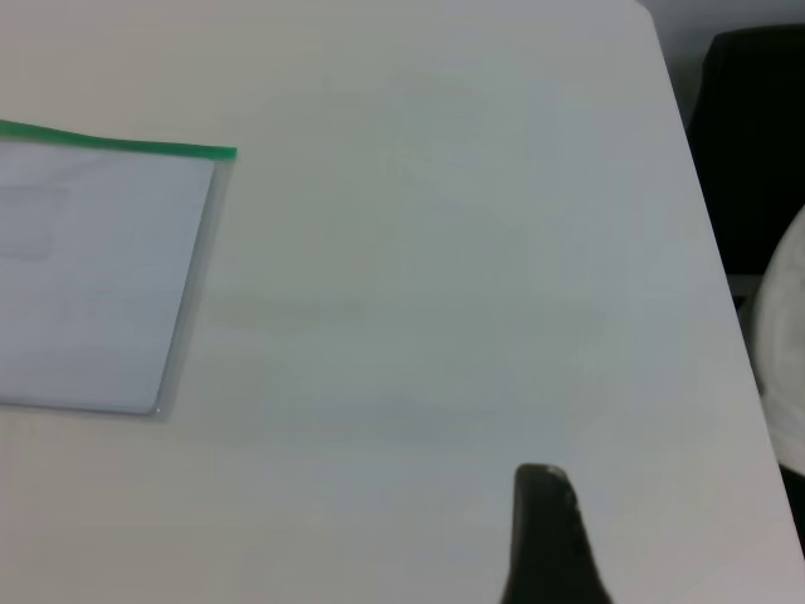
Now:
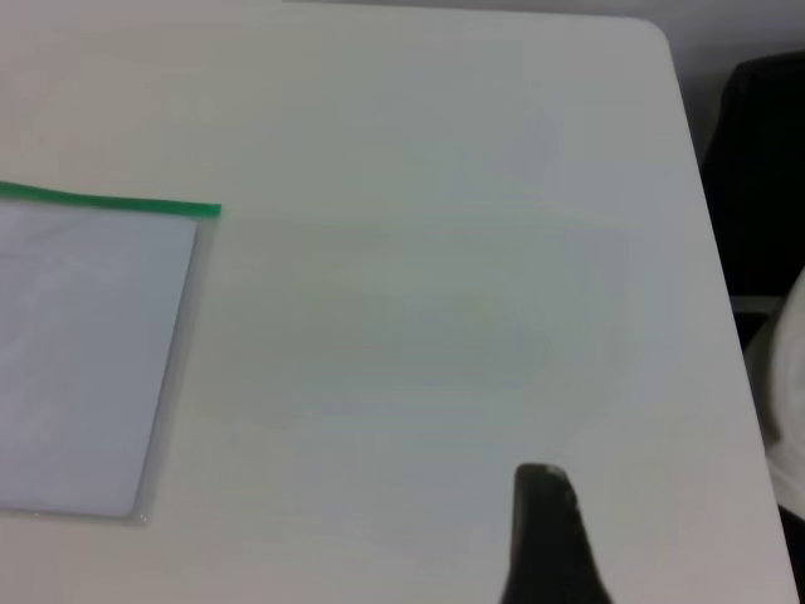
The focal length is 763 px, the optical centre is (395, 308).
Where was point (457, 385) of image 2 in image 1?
[457, 307]
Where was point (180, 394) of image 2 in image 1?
[196, 310]
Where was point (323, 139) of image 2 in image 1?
[331, 95]
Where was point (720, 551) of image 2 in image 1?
[708, 454]
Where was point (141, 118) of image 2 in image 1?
[161, 75]
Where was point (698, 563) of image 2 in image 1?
[687, 463]
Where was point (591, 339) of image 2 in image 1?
[584, 269]
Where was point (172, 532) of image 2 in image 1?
[189, 429]
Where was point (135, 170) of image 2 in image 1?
[155, 118]
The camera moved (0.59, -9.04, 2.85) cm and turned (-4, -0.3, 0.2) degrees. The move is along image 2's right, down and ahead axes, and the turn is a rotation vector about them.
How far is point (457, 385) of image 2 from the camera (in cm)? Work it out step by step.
In image 1: (457, 307)
Lens distortion: small
With the camera's turn undone = (457, 307) rotated by (4, 0.3, -0.2) degrees = (461, 253)
Shift in y = 253 − 385 = -132 px
Pixels from centre = 253 − 308 = -55 px
Depth = (focal length × move down − pixels from centre × move ahead) ÷ shift = (763 × (-9.04) − (-55) × 2.85) ÷ (-132) = (-6897.52 − (-156.75)) ÷ (-132) = -6740.77 ÷ (-132) = 51.1 cm
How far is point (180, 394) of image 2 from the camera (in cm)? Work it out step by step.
In image 1: (196, 310)
Lens distortion: small
With the camera's turn undone = (196, 310) rotated by (4, 0.3, -0.2) degrees = (200, 257)
Shift in y = 257 − 394 = -137 px
Pixels from centre = 257 − 308 = -51 px
Depth = (focal length × move down − pixels from centre × move ahead) ÷ shift = (763 × (-9.04) − (-51) × 2.85) ÷ (-137) = (-6897.52 − (-145.35)) ÷ (-137) = -6752.17 ÷ (-137) = 49.3 cm
